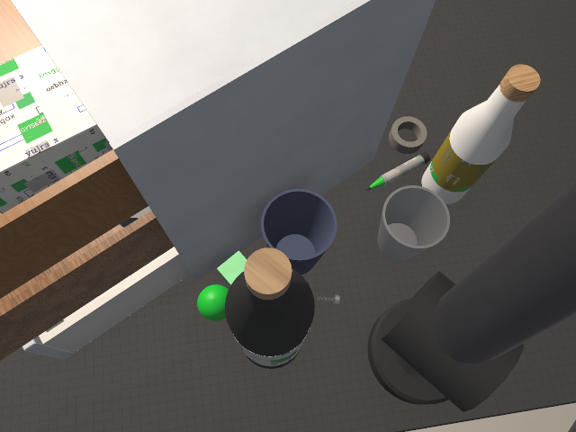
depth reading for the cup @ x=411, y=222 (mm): 628
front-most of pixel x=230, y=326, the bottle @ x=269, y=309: bottle @ x=269, y=309
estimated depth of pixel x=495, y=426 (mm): 1175
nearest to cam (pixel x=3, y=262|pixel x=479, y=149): pixel x=3, y=262
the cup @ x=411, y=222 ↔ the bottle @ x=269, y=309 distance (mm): 335
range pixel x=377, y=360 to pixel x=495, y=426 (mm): 818
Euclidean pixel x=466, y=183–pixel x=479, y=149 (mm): 77
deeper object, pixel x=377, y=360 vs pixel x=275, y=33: pixel x=377, y=360
